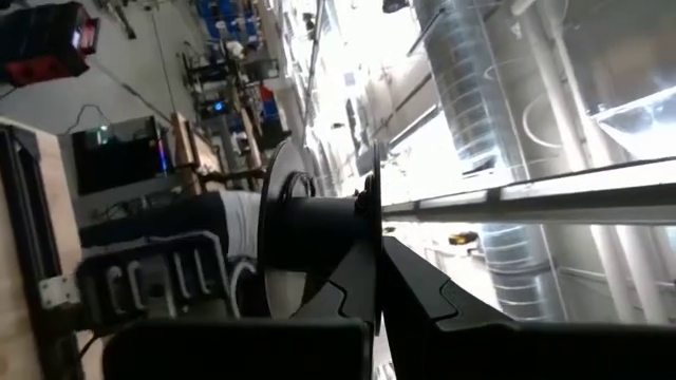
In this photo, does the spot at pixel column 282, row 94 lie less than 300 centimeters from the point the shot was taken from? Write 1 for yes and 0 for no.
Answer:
0
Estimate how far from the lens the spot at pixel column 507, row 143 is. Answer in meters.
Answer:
Around 2.475 meters.
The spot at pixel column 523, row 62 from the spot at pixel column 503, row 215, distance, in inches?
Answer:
My estimate is 45.8 inches.
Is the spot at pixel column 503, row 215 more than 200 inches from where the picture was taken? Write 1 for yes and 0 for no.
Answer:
0
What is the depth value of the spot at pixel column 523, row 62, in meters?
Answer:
Approximately 2.302 meters.
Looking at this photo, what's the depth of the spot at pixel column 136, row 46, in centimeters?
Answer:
Roughly 378.1 centimeters.
